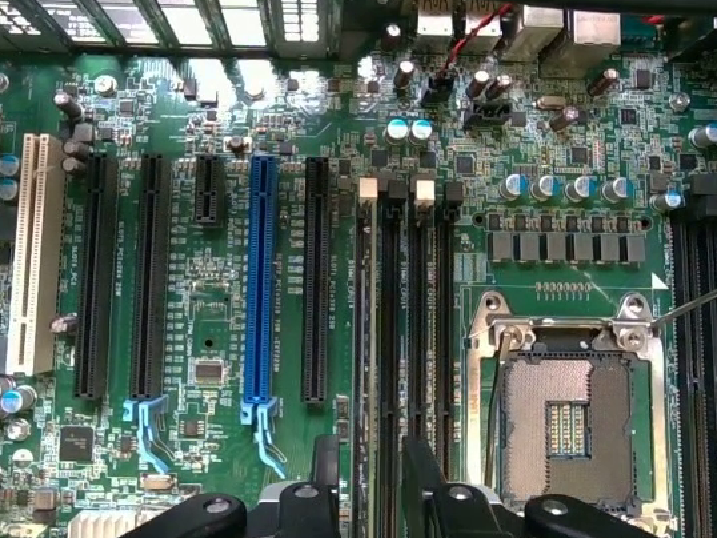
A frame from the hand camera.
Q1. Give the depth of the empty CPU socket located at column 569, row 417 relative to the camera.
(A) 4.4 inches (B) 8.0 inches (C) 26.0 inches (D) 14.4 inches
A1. (B)

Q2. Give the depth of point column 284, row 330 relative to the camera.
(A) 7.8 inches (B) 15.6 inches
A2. (A)

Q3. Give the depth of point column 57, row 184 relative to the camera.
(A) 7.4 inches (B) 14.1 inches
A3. (A)

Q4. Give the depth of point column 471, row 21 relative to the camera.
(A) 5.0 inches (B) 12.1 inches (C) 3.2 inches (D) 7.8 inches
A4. (D)

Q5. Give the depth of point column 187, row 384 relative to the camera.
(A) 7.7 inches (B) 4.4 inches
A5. (A)

